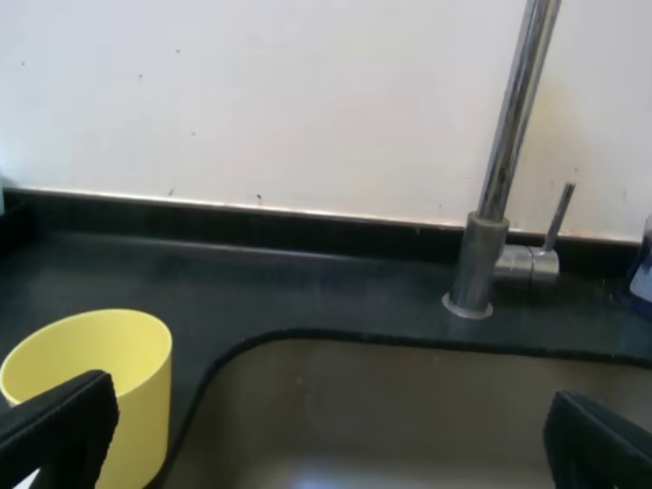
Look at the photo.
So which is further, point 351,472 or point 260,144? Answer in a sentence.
Point 260,144 is further.
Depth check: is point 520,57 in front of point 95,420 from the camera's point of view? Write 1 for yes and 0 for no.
0
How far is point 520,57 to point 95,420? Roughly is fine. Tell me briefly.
Somewhere around 380 millimetres.
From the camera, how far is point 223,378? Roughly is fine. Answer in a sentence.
It's roughly 334 millimetres from the lens.
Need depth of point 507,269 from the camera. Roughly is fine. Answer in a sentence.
Its depth is about 409 millimetres.
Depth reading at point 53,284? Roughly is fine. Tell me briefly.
423 millimetres.
